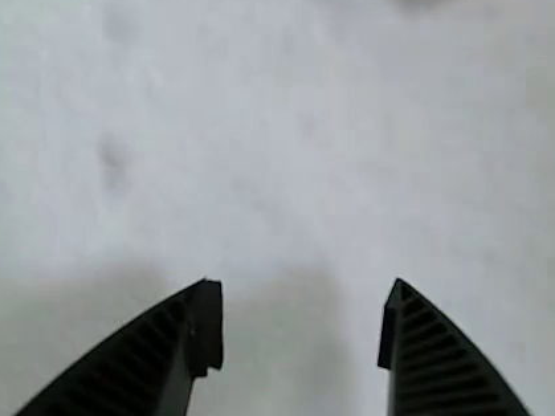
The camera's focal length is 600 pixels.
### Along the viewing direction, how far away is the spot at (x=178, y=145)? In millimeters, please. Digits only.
151

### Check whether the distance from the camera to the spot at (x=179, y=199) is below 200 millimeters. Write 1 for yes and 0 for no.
1

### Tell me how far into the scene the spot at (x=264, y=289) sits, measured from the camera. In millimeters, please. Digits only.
145

